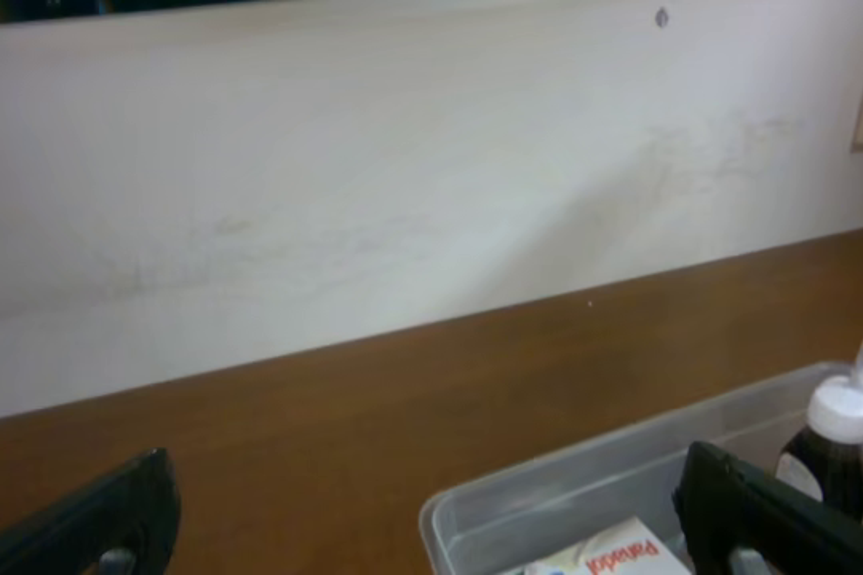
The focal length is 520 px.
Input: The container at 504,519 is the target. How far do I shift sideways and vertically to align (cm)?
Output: right by 4.2 cm and down by 18.7 cm
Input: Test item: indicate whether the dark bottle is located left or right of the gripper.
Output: right
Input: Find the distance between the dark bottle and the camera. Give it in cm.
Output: 30.9 cm
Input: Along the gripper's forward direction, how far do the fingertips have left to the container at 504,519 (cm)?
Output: 14.5 cm
